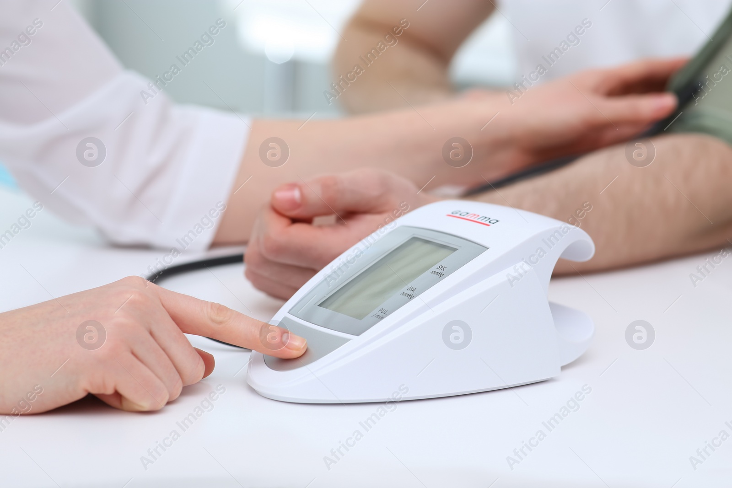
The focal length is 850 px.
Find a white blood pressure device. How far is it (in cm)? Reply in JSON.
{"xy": [432, 308], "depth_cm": 36.9}
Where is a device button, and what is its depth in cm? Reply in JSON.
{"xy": [313, 346], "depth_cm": 37.6}
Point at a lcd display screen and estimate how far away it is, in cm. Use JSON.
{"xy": [386, 276], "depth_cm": 40.4}
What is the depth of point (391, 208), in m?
0.48
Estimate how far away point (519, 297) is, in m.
0.38
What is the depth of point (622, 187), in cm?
57.5
